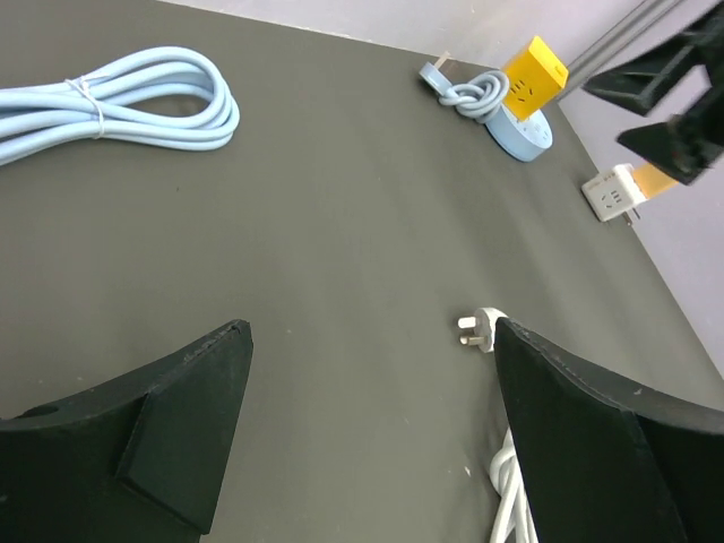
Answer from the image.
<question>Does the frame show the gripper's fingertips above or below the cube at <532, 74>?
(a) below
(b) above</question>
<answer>(a)</answer>
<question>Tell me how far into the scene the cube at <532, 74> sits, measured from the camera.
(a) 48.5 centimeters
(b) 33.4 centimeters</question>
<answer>(a)</answer>
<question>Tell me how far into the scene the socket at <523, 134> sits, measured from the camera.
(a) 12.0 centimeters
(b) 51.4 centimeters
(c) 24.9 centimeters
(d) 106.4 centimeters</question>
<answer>(b)</answer>
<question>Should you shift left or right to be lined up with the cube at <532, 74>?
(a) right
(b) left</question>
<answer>(a)</answer>
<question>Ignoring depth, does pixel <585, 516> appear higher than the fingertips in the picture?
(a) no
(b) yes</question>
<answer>(a)</answer>
